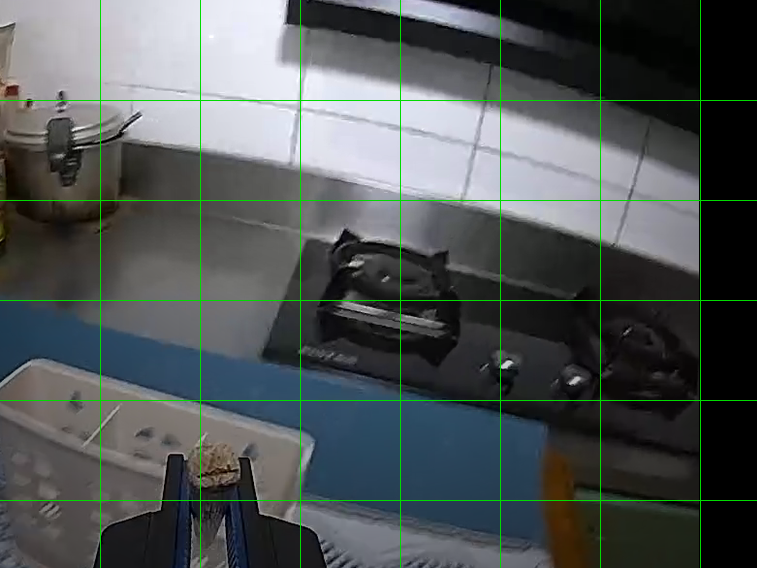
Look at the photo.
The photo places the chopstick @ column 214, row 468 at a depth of 5 in.
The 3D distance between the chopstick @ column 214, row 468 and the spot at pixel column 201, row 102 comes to 41 in.
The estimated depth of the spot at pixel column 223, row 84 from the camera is 41 in.
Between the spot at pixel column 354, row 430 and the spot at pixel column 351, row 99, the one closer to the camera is the spot at pixel column 354, row 430.
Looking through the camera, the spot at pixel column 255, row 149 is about 43 in away.
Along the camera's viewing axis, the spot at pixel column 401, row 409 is 24 in out.
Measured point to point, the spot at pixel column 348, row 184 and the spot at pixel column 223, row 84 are 12 in apart.
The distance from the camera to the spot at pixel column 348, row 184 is 43 in.
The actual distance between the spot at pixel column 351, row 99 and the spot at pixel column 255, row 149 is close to 8 in.
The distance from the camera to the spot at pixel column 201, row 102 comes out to 42 in.
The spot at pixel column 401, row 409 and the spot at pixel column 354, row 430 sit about 2 in from each other.
